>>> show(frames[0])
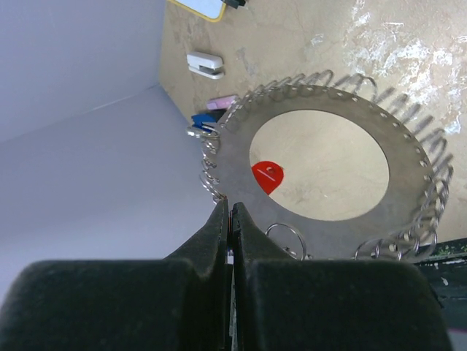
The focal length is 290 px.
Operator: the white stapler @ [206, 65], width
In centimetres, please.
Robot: 4.6 centimeters
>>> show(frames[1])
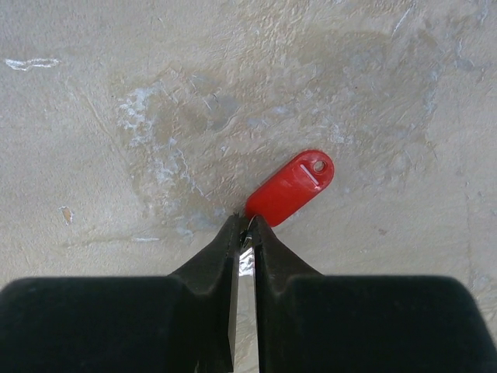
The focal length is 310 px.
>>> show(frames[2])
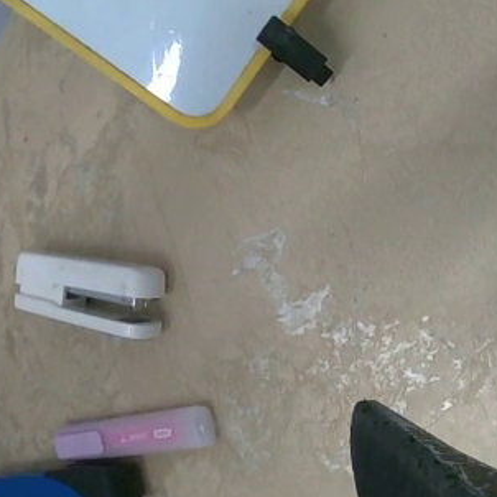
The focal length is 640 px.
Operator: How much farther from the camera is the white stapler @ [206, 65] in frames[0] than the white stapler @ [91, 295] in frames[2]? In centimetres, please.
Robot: 22.3 centimeters
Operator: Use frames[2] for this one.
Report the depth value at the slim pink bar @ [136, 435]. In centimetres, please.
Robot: 37.7 centimeters
